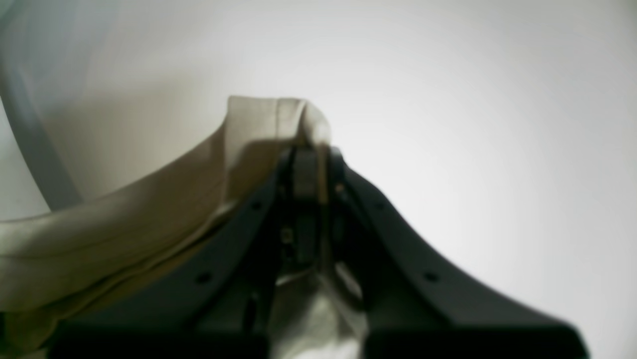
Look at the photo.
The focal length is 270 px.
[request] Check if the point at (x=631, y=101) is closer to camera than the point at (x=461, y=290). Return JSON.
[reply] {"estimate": false}
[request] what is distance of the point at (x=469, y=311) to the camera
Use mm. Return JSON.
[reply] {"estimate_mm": 51}
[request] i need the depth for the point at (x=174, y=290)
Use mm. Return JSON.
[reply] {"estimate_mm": 56}
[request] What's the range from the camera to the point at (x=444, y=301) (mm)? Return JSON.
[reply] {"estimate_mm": 53}
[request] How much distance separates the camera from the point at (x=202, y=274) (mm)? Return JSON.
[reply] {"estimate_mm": 61}
